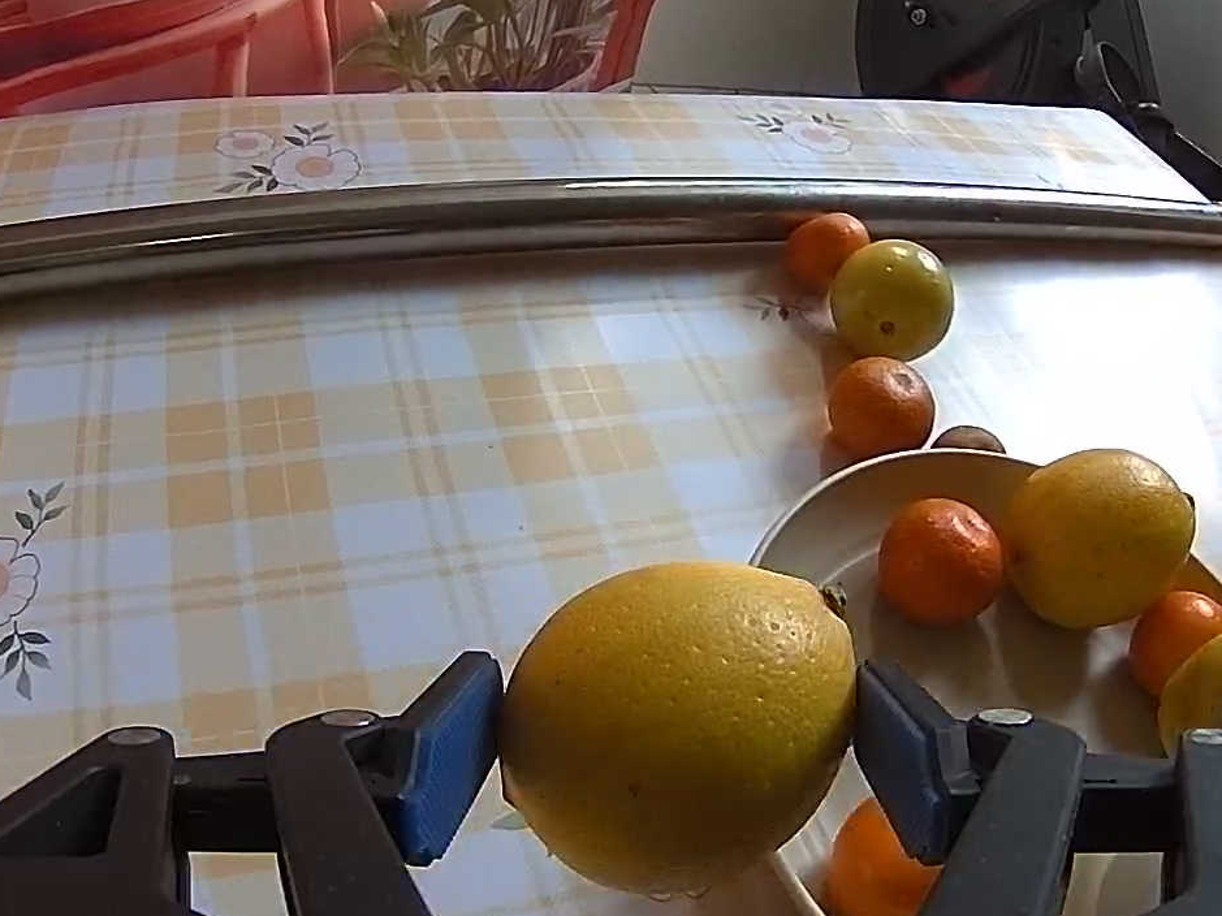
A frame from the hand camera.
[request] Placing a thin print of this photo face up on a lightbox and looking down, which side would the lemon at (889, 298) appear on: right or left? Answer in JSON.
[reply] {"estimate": "right"}
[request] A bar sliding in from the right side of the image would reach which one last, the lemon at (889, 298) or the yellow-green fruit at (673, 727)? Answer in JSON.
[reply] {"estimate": "the yellow-green fruit"}
